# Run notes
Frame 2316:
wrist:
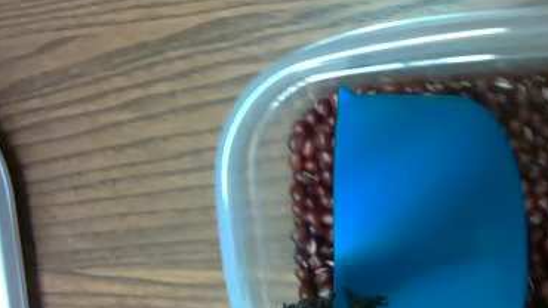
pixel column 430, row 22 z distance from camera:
19 cm
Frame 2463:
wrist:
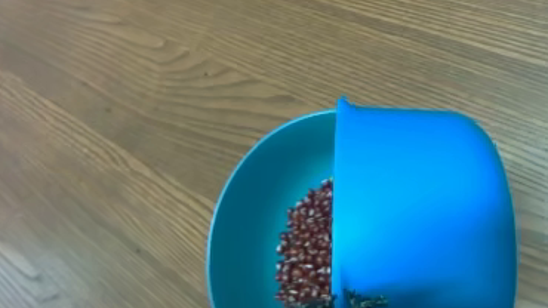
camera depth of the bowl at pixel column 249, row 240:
34 cm
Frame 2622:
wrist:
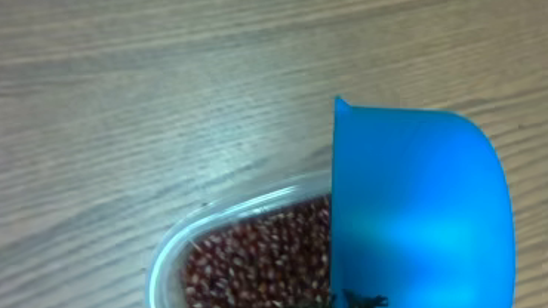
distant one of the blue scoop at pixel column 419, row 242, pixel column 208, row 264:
pixel column 208, row 264
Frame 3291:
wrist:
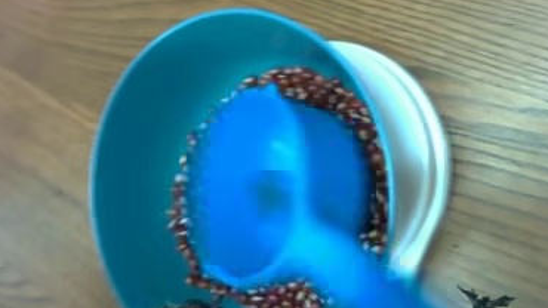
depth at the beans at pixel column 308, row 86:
26 cm
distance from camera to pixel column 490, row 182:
26 cm
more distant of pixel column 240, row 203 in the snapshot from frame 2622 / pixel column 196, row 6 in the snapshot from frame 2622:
pixel column 196, row 6 in the snapshot from frame 2622
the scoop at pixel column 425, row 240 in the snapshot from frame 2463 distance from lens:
10 cm
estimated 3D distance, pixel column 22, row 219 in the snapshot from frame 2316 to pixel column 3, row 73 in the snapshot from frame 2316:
8 cm
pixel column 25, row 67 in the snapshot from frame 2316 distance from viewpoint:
26 cm
